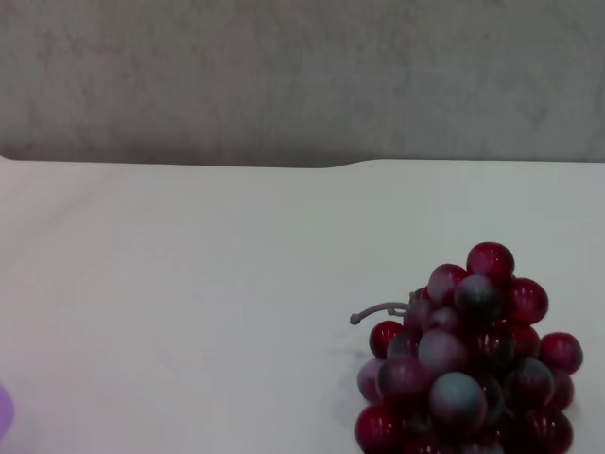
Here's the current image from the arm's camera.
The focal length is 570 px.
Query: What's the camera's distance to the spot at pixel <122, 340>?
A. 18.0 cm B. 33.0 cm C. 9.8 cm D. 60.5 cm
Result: B
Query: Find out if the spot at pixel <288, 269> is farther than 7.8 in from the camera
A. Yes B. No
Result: A
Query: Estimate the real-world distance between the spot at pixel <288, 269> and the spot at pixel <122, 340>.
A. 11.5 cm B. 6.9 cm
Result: A
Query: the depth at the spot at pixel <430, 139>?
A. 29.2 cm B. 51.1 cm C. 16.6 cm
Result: B
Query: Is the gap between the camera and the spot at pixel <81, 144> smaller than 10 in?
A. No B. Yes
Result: A
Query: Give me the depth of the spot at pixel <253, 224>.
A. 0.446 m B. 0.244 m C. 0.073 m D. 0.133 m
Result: A
